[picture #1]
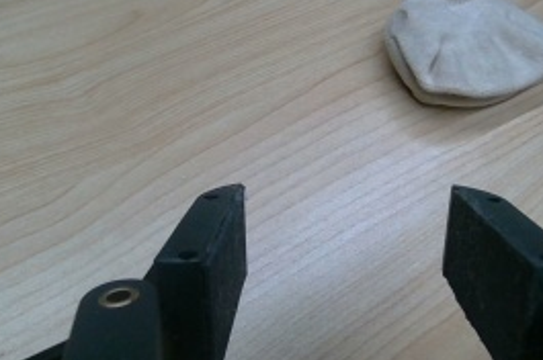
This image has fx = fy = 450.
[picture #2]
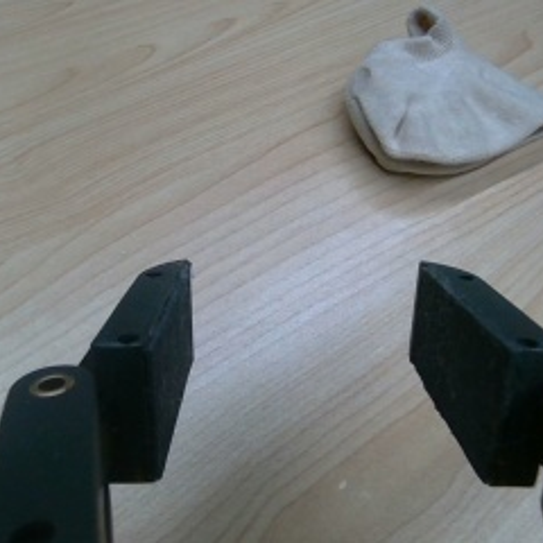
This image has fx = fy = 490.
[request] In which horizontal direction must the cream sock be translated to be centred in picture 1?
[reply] left
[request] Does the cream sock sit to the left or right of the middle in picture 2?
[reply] right
